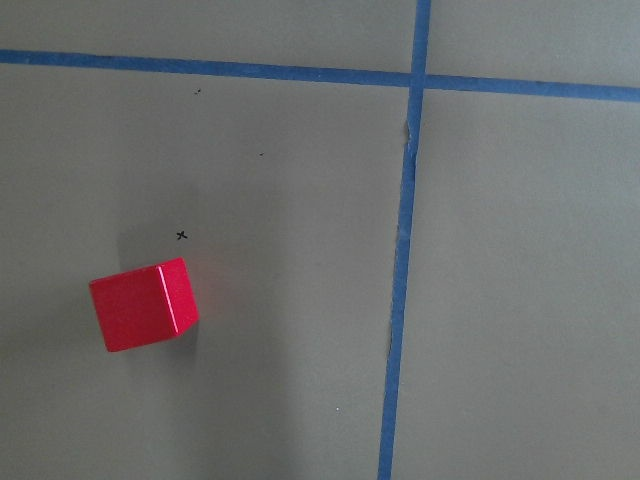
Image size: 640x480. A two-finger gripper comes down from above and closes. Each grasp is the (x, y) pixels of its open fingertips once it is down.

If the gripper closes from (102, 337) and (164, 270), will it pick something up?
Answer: No

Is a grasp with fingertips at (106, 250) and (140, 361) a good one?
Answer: Yes

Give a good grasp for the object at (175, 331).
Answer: [[106, 265], [198, 332]]

